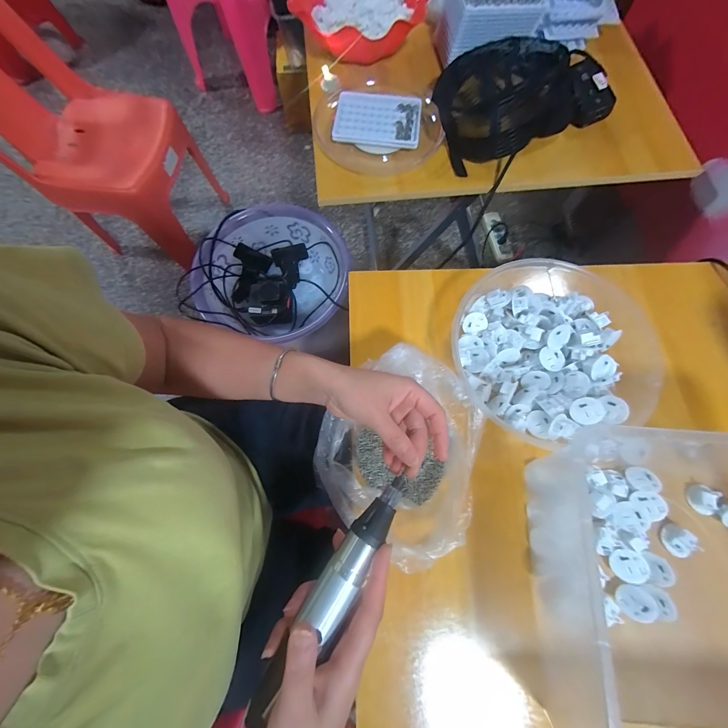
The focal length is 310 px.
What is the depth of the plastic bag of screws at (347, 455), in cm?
35.9
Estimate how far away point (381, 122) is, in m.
0.488
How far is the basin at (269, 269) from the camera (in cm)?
64.7
